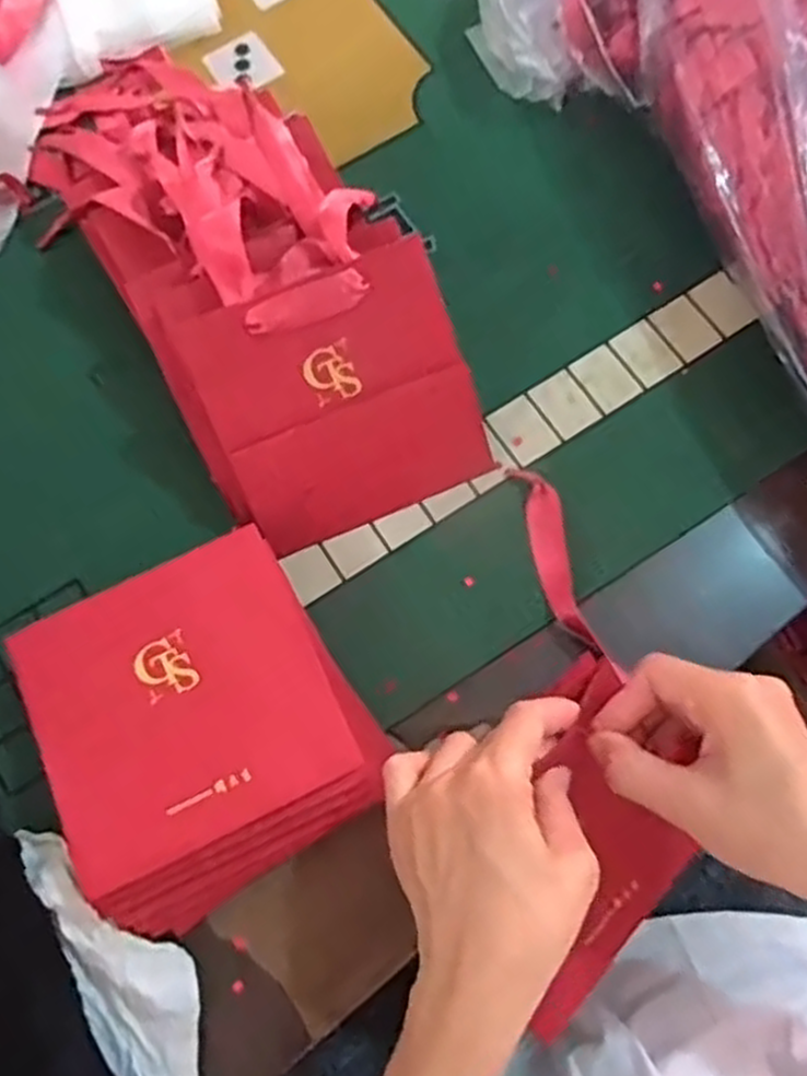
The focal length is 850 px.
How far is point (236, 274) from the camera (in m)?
0.445
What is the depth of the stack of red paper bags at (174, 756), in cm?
44.0
